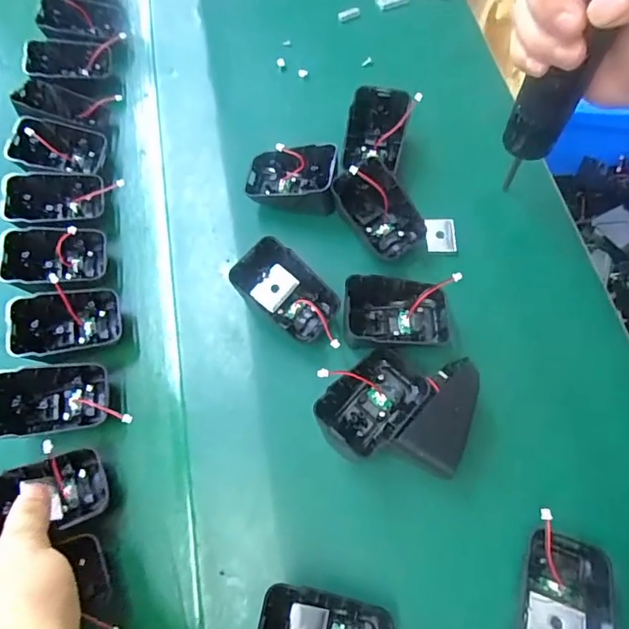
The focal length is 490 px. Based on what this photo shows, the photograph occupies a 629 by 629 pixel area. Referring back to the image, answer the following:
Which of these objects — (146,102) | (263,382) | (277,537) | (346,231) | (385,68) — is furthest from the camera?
(146,102)

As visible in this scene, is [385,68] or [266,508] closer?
[266,508]

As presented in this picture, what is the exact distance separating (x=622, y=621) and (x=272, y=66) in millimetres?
465

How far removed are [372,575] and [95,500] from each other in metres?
0.175

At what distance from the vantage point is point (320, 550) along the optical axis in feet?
0.966

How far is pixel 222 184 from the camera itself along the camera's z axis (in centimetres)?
38.9

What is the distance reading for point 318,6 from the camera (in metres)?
0.471

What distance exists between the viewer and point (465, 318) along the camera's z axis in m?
0.355

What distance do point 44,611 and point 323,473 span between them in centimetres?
16.0

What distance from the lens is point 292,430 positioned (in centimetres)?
32.2

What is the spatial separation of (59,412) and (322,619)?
211mm

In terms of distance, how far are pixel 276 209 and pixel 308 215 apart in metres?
0.026

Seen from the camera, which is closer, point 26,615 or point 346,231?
point 26,615

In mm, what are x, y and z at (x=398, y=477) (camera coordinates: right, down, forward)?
(53, 103, 313)

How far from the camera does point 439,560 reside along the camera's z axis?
11.59 inches

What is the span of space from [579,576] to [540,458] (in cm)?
7.0

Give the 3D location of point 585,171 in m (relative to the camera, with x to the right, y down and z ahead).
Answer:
(0.381, -0.201, 0.695)

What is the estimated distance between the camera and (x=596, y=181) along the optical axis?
689mm

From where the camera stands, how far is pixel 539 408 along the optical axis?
0.329 metres

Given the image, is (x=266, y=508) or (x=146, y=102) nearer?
(x=266, y=508)

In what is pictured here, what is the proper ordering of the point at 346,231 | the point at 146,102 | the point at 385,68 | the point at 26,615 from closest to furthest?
the point at 26,615 < the point at 346,231 < the point at 385,68 < the point at 146,102

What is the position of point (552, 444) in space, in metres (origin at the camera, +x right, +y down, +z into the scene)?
(0.153, 0.084, 0.318)

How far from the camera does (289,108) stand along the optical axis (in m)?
0.417
